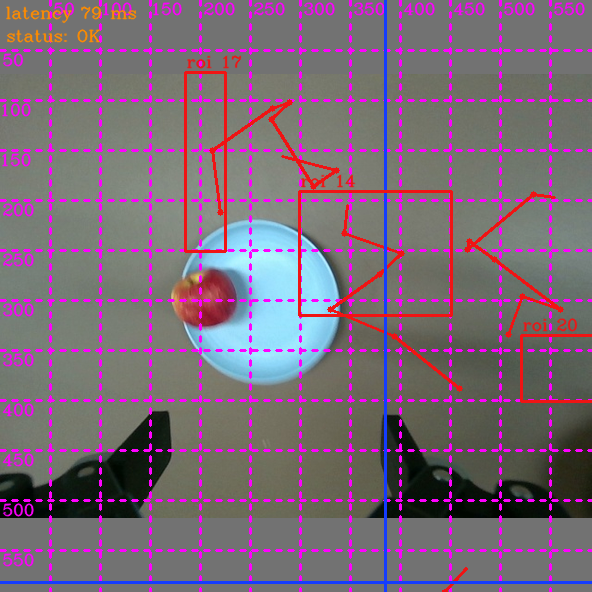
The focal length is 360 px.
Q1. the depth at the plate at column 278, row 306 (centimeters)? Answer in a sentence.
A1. From where the picture was taken, the plate at column 278, row 306 is about 45.4 cm away.

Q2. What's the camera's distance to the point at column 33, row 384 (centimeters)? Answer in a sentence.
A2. Seen from the camera, the point at column 33, row 384 lies at a depth of 53.6 cm.

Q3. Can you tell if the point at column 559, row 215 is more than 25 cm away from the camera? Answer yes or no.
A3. yes

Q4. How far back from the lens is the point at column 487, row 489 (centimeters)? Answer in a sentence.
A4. Looking through the camera, the point at column 487, row 489 is about 44.8 cm away.

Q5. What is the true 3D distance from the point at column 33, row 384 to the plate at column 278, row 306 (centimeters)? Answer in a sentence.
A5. Measured in 3D, the distance from the point at column 33, row 384 to the plate at column 278, row 306 is 40.2 cm.

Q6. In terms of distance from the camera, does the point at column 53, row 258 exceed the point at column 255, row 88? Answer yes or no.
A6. yes

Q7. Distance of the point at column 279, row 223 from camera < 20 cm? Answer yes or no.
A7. no

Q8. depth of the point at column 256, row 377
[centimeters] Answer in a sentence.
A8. Relative to the camera, the point at column 256, row 377 sits at a depth of 45.9 cm.

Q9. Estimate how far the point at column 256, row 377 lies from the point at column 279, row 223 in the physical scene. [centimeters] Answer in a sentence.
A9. The distance separating the point at column 279, row 223 and the point at column 256, row 377 is roughly 19.7 cm.

